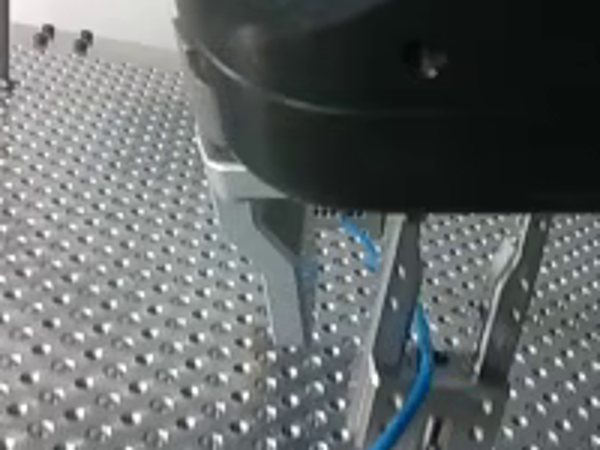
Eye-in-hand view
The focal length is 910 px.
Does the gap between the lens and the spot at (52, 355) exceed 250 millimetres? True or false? True.
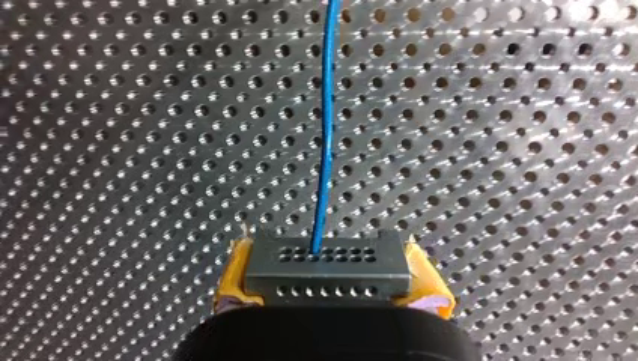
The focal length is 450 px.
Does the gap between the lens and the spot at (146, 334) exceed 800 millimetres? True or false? False.
